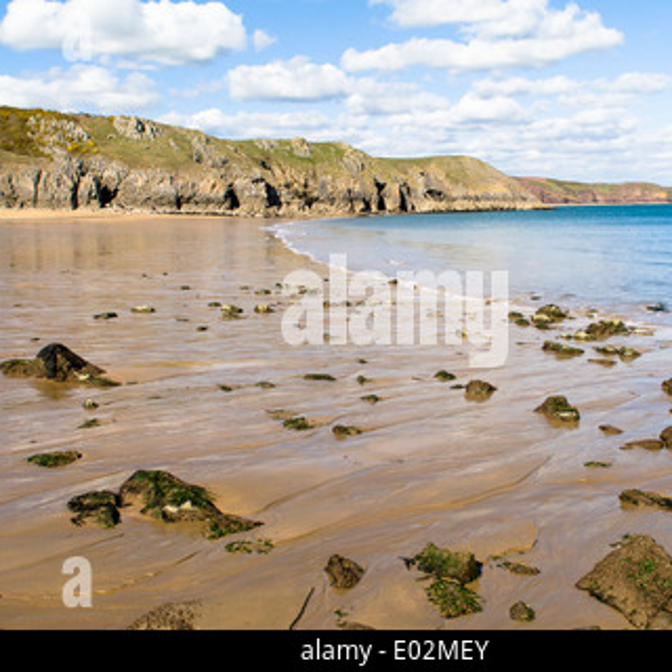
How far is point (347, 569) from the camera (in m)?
4.641
